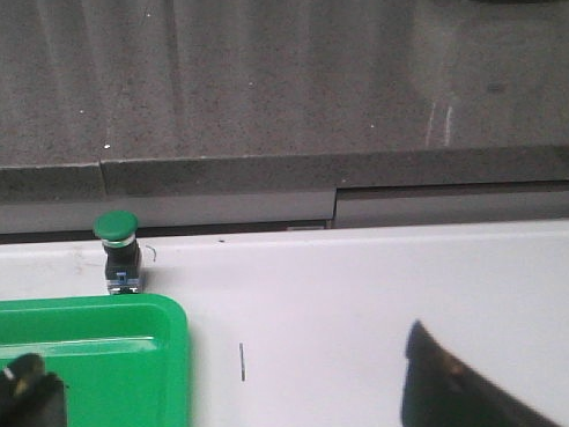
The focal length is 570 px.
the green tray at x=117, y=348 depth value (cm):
47.3
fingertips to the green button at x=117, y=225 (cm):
38.3
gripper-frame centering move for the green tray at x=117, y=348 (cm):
left 8.8; down 18.4
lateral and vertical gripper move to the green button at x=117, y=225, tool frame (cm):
left 9.1; down 9.2
